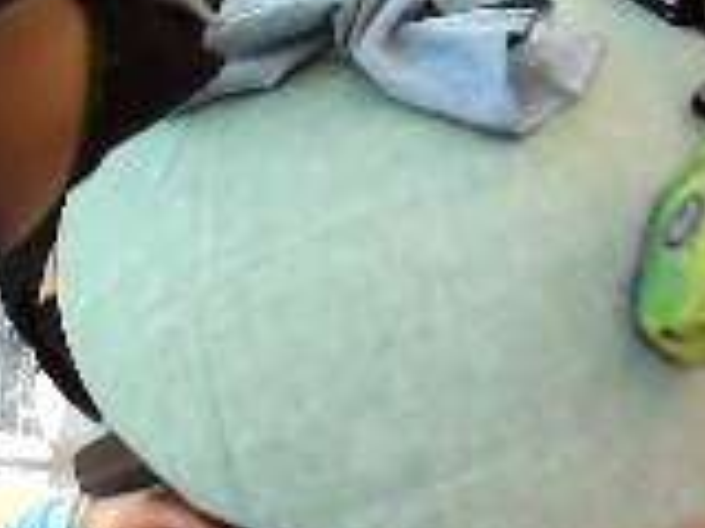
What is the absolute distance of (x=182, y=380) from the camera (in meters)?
0.167

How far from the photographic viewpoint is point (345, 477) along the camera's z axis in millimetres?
130

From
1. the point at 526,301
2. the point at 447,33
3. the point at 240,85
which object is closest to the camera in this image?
the point at 526,301

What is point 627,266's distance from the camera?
133 mm

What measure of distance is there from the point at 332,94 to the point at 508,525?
10.52 inches

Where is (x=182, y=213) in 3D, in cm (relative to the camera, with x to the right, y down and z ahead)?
(-10.7, -3.3, 21.3)

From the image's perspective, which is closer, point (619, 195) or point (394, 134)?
point (619, 195)

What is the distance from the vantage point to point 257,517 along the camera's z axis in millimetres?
134

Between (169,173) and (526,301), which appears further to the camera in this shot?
(169,173)

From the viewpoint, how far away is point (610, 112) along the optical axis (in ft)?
0.581

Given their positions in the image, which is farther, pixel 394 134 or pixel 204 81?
pixel 204 81

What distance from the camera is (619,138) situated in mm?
167

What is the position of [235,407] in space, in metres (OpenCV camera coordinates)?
(-0.057, 0.063, 0.155)

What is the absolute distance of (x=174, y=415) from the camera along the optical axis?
0.161m

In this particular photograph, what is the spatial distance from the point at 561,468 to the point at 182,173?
271 mm

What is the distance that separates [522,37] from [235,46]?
0.679 feet

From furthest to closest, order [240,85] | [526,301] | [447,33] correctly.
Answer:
[240,85], [447,33], [526,301]

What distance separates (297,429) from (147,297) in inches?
4.70

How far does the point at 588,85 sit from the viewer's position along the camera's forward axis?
19.0cm

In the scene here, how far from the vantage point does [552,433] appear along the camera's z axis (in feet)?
0.372

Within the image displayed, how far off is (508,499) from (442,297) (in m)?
0.089

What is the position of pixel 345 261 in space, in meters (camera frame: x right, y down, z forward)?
(-0.003, -0.001, 0.169)

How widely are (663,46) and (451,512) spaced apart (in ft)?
1.359
